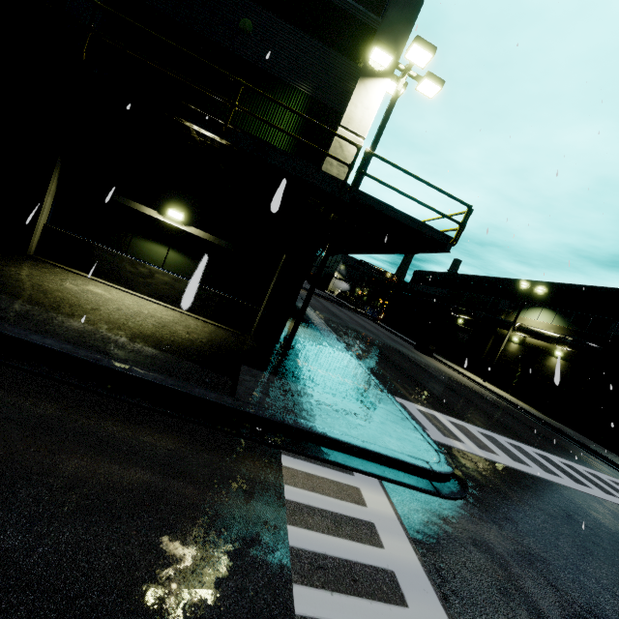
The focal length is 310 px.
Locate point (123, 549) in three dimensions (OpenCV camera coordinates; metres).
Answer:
(-1.68, 2.17, 2.80)

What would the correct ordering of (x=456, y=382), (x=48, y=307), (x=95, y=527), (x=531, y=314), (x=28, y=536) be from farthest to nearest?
1. (x=531, y=314)
2. (x=456, y=382)
3. (x=48, y=307)
4. (x=95, y=527)
5. (x=28, y=536)

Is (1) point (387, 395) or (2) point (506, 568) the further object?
(1) point (387, 395)

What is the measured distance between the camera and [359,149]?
722 cm

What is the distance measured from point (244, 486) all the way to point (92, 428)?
6.92ft

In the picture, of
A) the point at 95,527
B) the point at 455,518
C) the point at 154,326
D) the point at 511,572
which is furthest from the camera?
the point at 154,326

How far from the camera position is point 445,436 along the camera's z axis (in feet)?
31.9

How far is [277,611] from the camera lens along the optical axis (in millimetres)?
2836

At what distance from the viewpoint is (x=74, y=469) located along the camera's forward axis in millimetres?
3359

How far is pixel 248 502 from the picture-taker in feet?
12.9

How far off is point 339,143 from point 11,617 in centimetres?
1129

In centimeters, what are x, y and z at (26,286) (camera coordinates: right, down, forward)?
(-657, -53, 719)

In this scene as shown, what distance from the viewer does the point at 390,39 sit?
971cm

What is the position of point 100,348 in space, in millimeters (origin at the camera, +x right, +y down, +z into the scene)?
(-4379, 819, 6473)

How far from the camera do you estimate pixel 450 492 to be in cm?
620

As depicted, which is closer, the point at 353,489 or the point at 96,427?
the point at 96,427

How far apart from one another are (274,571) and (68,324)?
6.44 meters

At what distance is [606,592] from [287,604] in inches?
241

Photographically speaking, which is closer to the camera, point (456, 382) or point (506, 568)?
point (506, 568)

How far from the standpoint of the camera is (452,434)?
10.2 meters

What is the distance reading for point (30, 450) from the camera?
11.0 ft

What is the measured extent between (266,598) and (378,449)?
3.77 m

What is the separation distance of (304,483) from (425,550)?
75.8 inches
